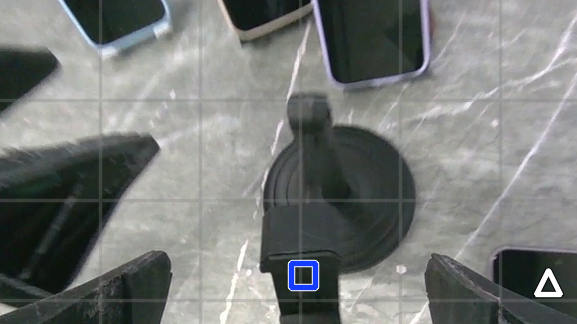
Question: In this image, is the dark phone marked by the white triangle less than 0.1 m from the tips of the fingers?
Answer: no

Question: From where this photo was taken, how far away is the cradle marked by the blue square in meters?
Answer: 0.169

